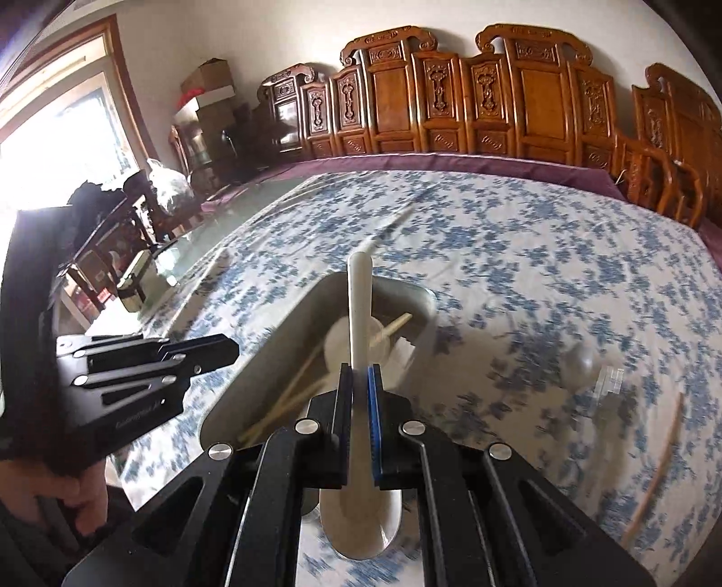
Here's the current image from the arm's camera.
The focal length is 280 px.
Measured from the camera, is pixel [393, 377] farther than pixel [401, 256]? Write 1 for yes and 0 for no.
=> 0
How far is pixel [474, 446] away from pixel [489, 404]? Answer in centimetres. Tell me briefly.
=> Around 3.9 cm, point to point.
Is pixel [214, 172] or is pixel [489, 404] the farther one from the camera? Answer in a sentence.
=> I think pixel [214, 172].
